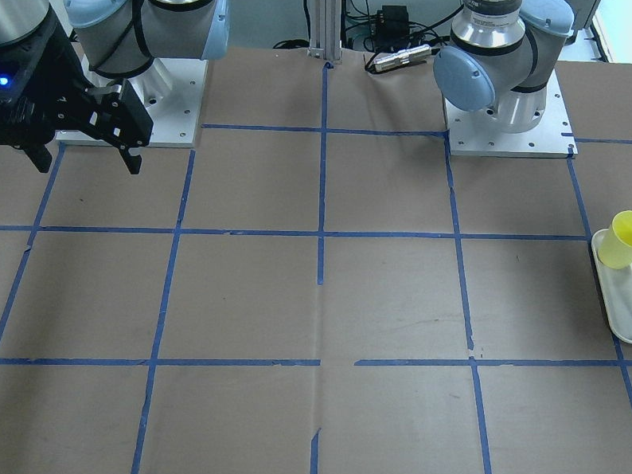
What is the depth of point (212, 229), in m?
0.964
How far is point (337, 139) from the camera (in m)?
1.085
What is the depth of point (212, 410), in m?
0.808
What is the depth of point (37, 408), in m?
0.797
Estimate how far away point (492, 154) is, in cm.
108.1
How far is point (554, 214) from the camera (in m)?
1.021
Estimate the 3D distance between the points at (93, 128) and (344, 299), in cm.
49.3
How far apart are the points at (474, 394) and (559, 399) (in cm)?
13.0
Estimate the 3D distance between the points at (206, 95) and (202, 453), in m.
0.710
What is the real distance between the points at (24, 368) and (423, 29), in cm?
194.3
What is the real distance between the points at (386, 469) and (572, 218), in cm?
56.9
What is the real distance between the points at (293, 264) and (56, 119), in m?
0.496
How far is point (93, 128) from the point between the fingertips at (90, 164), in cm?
8.1
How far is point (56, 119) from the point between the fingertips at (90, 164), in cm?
8.7
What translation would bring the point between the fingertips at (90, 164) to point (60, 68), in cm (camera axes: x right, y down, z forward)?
3.8, -5.1, -12.5
